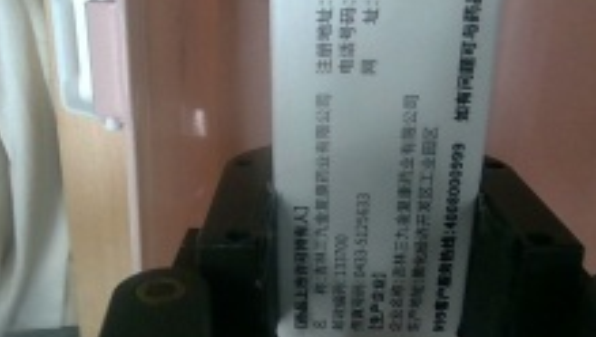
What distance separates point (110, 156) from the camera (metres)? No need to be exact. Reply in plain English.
In this image, the depth of point (110, 156) is roughly 0.31m.
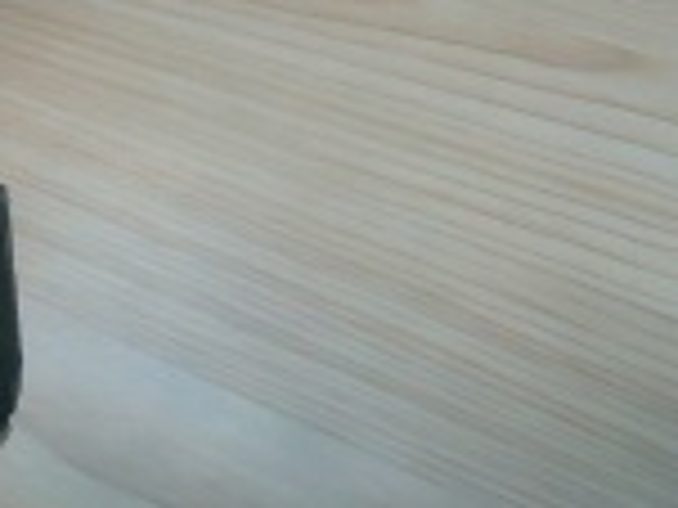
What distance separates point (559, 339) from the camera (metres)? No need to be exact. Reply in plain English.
In this image, the depth of point (559, 339) is roughly 0.15m.
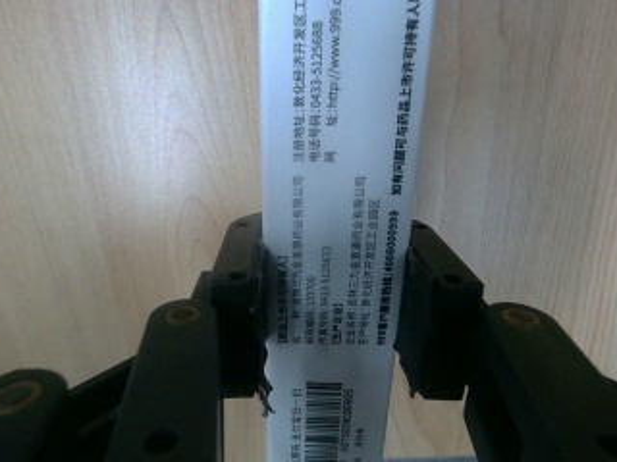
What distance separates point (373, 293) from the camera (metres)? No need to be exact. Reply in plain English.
In this image, the depth of point (373, 293) is roughly 0.09m.
